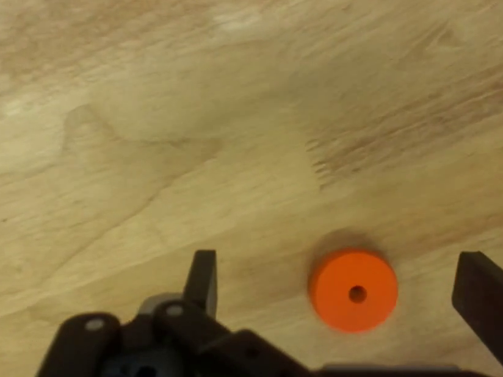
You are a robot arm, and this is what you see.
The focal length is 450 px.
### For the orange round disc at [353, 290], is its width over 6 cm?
No

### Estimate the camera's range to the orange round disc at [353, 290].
Approx. 19.4 cm

